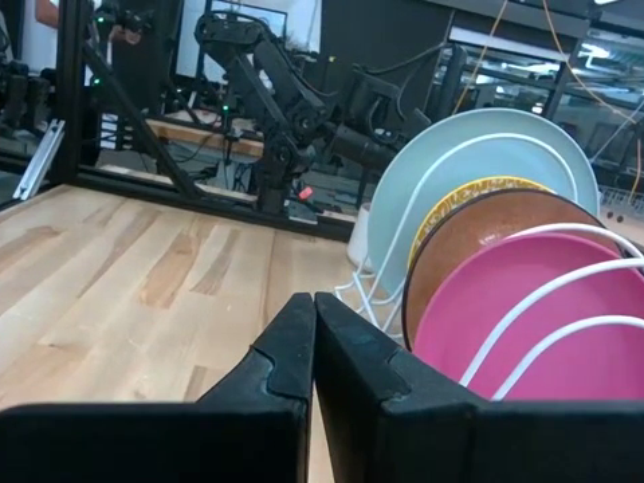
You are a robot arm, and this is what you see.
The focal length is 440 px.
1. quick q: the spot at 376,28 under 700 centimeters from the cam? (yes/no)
Yes
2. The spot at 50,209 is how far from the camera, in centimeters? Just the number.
59.5
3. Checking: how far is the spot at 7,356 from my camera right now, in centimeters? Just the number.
31.4
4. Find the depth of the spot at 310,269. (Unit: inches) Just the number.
24.8
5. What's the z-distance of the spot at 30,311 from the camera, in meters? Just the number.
0.371
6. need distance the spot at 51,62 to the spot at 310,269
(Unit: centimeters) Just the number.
55.1
